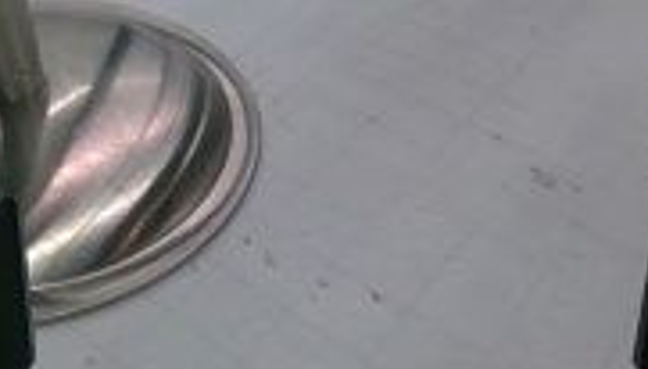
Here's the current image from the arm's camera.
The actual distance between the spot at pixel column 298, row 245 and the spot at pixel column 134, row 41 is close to 10.5 centimeters.
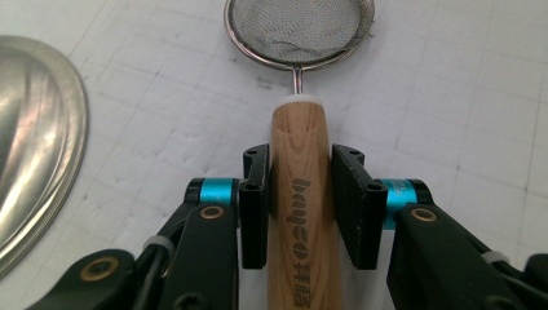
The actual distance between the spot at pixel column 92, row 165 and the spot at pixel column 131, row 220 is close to 3.5 centimeters.
